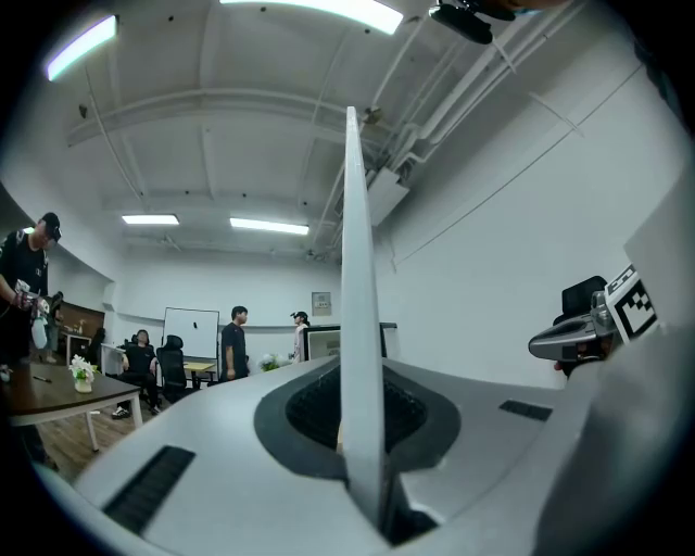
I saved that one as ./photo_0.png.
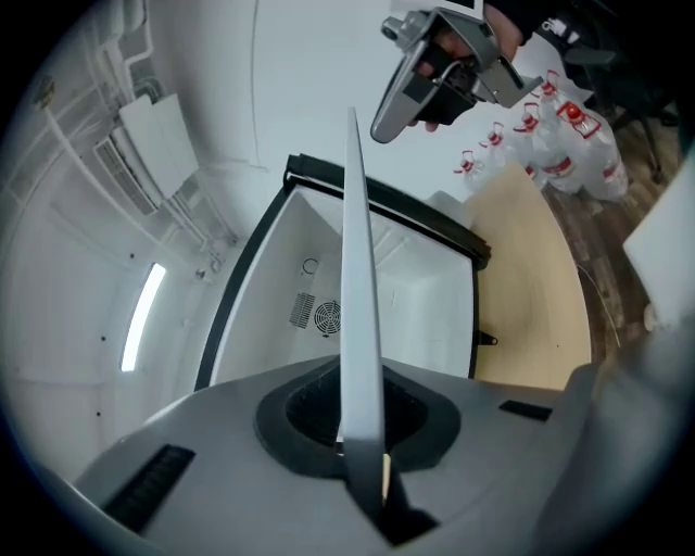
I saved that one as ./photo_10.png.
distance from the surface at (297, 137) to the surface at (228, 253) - 2.70 m.
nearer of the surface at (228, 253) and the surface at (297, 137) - The surface at (297, 137).
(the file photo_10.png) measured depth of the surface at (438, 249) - 0.33 m.
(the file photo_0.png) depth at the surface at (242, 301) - 3.06 m.
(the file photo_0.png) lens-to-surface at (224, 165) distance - 1.81 m.
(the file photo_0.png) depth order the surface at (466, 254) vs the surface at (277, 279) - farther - The surface at (277, 279).
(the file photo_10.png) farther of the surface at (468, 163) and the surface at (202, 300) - The surface at (202, 300).
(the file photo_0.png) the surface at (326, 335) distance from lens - 0.86 m.
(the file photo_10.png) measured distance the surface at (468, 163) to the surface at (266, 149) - 1.82 m.
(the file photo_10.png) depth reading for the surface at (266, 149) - 1.33 m.
